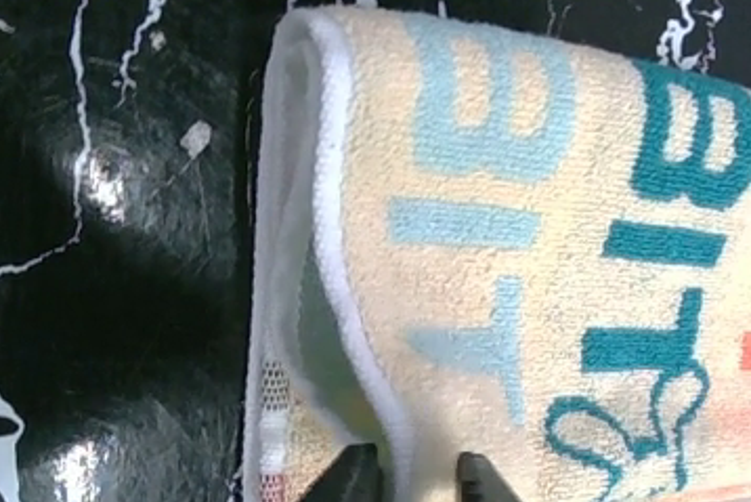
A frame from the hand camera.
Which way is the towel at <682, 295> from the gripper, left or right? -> Right
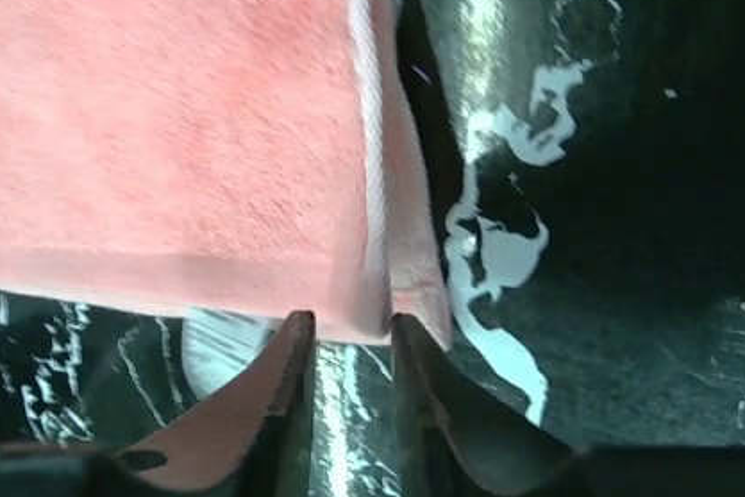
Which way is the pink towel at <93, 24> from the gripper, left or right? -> Left
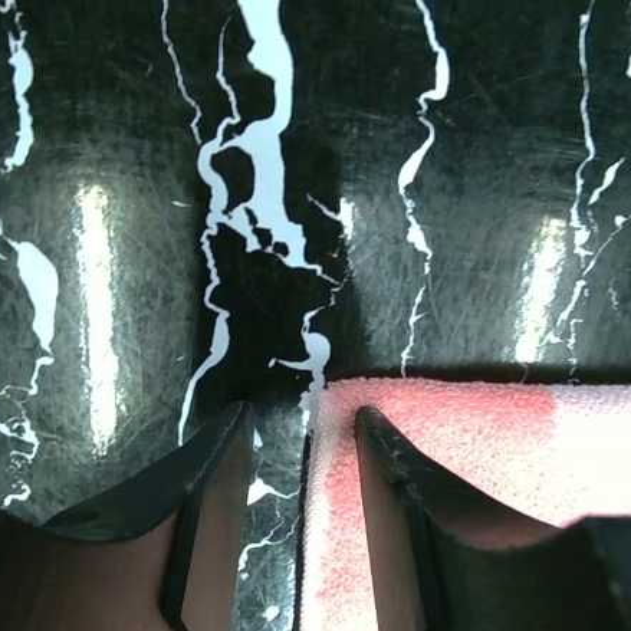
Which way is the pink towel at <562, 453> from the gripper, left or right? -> Right
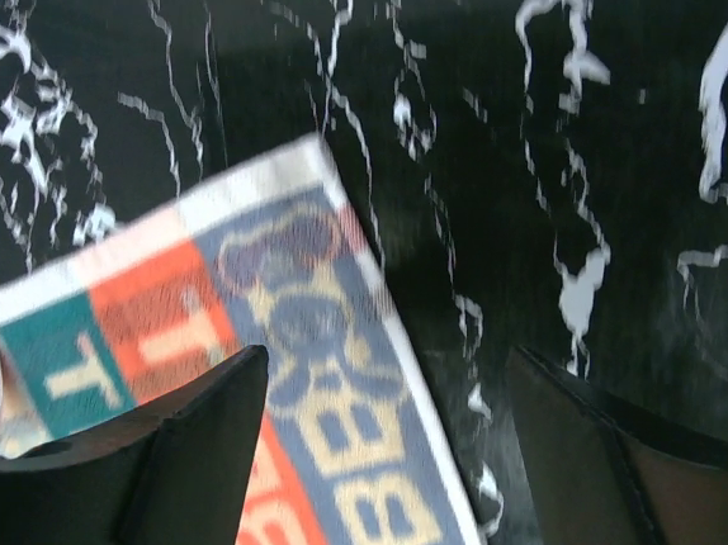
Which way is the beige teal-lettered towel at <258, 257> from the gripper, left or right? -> Left
